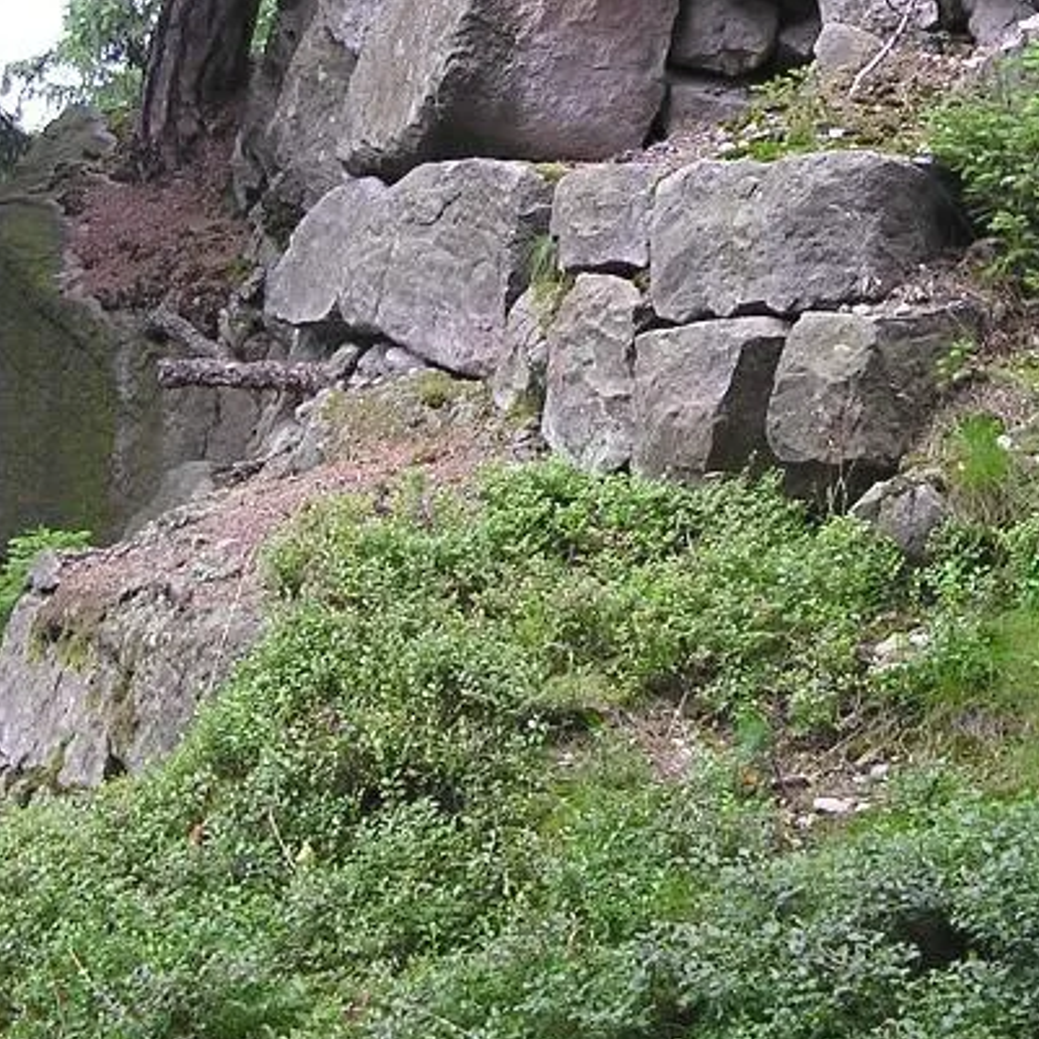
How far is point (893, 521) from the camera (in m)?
6.480
